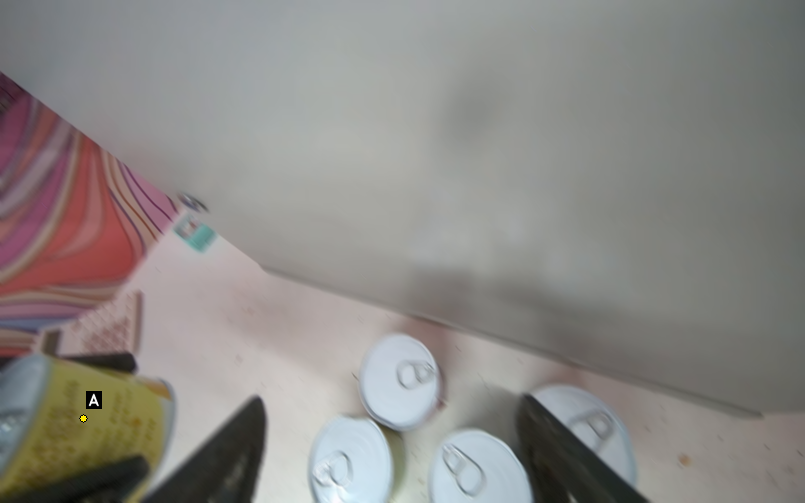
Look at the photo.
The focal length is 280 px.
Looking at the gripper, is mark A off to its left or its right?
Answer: left
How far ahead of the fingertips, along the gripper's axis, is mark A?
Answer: 23 millimeters
